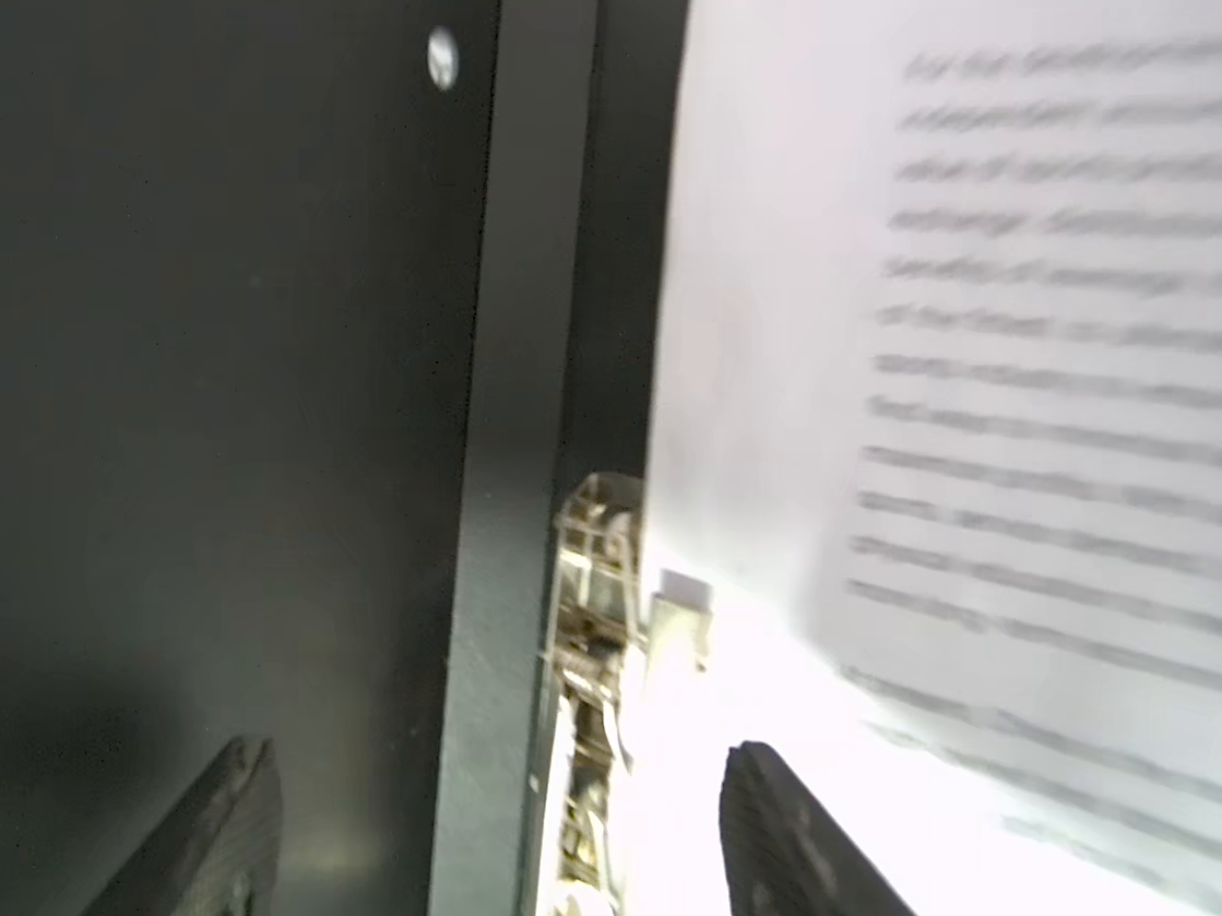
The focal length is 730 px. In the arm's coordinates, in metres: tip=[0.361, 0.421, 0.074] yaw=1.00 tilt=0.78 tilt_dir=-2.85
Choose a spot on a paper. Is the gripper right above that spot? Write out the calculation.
Paper: pixel (1108, 376)
Where the gripper would land: (644, 670)
Error right in the picture ~ 0.065 m
Error up in the picture ~ 0.049 m
Picture right, in the arm's axes = (cos(yaw), sin(yaw)) = (cos(1.00), sin(1.00)) = (0.540, 0.841)
Picture up, in the arm's axes = (-sin(yaw), cos(yaw)) = (-0.841, 0.540)
Move = error right * picture right + error up * picture up = 0.065 * (0.540, 0.841) + 0.049 * (-0.841, 0.540) = (-0.006, 0.081) m
Goal = tip + move = (0.361, 0.421) + (-0.006, 0.081) = (0.355, 0.502) m
Length of the move = sqrt((-0.006)**2 + 0.081**2) = 0.081 m
Lined up (within 0.02 m)? 0.081 >= 0.02, so no
